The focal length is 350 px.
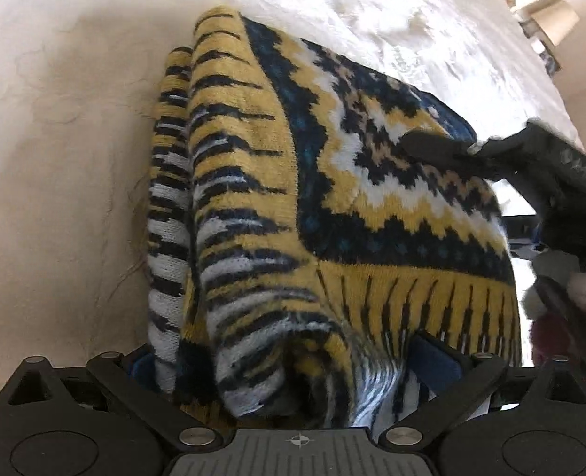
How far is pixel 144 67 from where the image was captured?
0.14 meters

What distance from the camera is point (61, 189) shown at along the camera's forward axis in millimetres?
103

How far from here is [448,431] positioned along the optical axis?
0.06 m

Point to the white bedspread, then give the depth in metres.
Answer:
(44, 151), 0.102 metres

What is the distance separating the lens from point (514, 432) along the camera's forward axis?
5.3 cm

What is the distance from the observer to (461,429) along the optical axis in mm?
58

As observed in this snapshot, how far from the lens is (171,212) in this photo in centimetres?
11.3

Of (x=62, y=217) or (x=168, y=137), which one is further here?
(x=168, y=137)

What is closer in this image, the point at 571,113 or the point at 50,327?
the point at 50,327

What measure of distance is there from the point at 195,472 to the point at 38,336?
7.8 cm

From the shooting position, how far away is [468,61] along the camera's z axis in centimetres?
40.0

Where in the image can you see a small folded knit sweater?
(351, 203)

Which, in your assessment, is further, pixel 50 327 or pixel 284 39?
pixel 284 39

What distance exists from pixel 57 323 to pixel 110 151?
6.6 centimetres

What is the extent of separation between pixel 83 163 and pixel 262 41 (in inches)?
3.86

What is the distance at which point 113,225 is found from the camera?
0.11 meters

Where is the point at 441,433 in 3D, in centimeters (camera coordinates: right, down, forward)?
(3.1, 4.1, 6.0)

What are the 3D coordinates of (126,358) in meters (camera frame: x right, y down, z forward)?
(-0.048, 0.034, 0.088)

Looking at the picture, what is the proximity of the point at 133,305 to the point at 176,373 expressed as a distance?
2.9 cm
